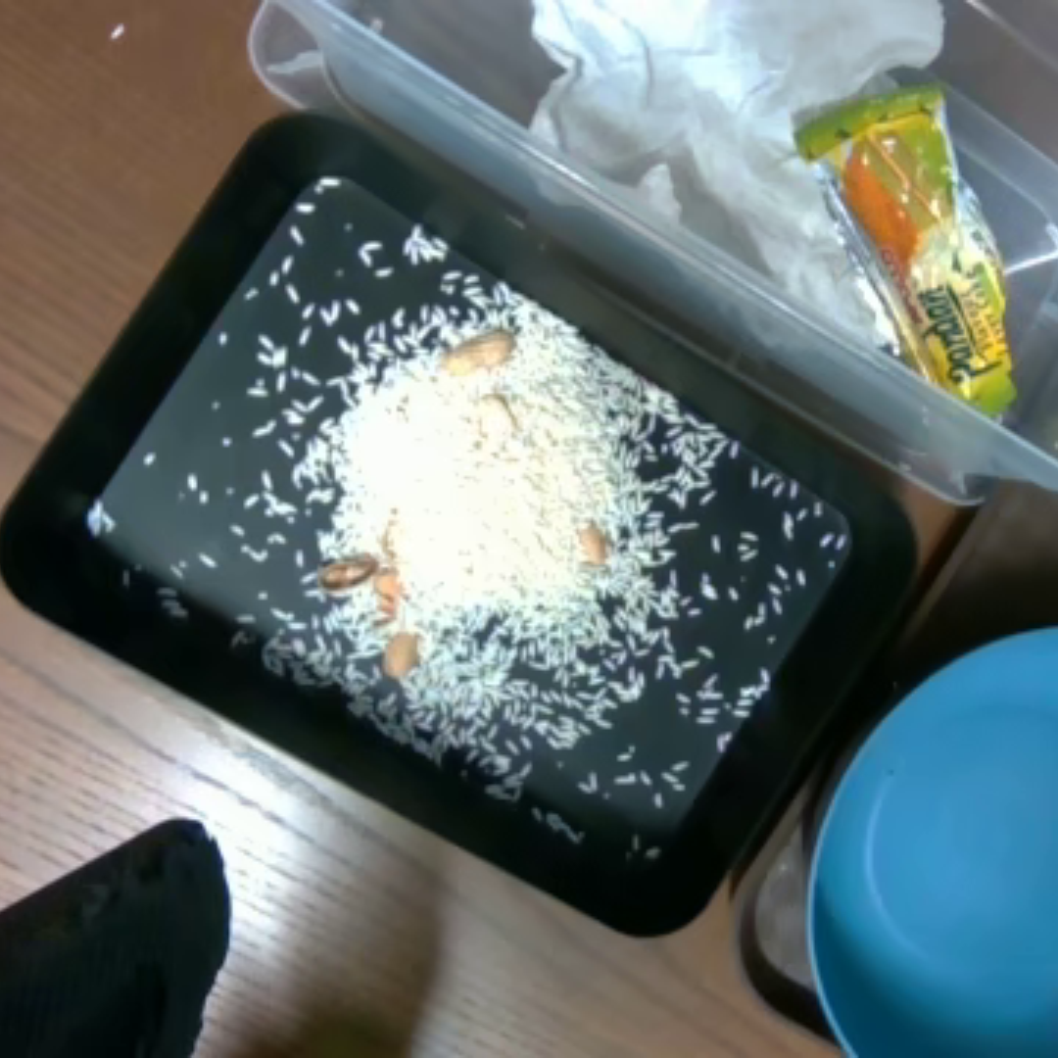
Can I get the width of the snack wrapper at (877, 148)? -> about 4.6 centimeters
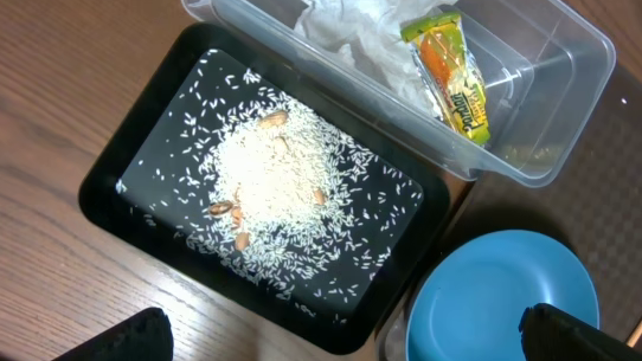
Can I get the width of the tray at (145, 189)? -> about 20.8 centimeters
